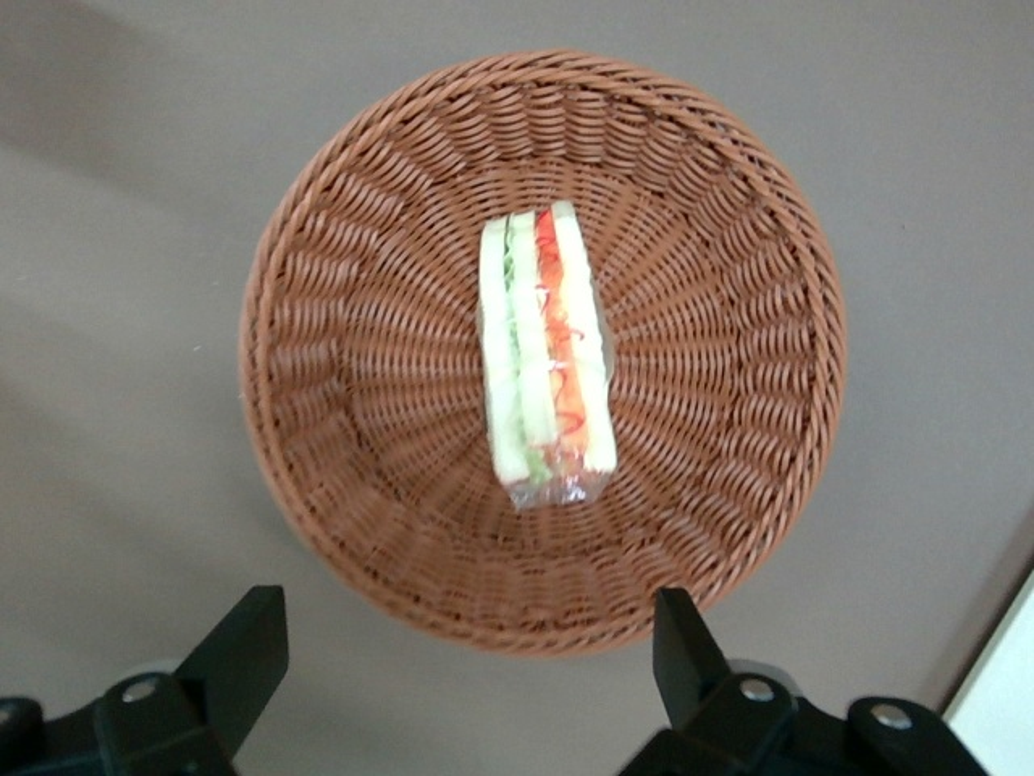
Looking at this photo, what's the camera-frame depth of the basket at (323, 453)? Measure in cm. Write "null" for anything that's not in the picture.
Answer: 32.9 cm.
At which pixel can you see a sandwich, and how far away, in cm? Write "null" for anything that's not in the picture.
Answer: (548, 359), 26.2 cm
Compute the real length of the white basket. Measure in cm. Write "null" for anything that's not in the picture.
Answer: null
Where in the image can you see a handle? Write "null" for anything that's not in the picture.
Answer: null
